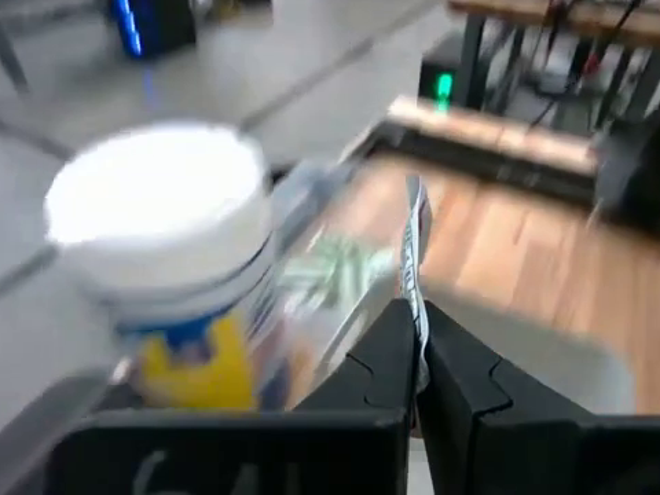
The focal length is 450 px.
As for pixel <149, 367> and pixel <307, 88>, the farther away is pixel <307, 88>.
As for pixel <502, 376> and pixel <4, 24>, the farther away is pixel <4, 24>.
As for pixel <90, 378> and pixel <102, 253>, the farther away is pixel <90, 378>.
